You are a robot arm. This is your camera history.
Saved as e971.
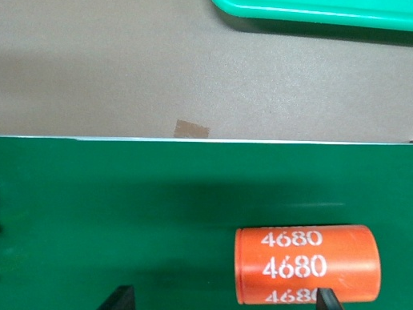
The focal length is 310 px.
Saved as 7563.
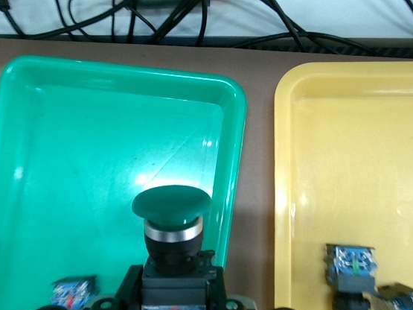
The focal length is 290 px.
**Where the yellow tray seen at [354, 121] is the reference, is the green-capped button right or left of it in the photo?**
Left

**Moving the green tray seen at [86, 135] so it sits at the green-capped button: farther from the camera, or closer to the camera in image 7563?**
Closer

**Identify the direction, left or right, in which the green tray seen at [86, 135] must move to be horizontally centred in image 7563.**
Right

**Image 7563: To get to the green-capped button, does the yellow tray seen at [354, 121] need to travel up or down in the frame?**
Down

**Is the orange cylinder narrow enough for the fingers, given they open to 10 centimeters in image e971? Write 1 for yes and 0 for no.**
1

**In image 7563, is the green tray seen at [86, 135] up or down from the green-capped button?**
Up

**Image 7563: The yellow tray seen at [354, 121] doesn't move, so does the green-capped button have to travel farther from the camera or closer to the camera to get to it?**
Farther

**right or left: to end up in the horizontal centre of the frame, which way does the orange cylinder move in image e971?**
Left

